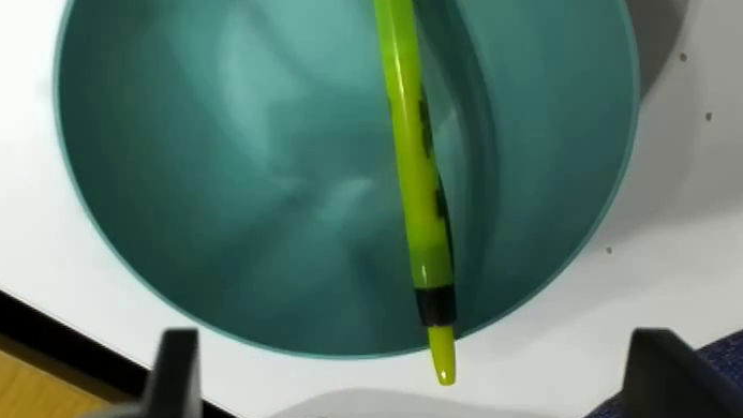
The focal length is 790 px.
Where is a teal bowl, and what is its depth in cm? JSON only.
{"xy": [234, 202], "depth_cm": 30.2}
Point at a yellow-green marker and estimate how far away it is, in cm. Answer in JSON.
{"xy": [406, 93], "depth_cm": 24.7}
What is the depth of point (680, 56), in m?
0.276
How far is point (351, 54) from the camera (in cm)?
28.3
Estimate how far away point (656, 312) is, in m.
0.337
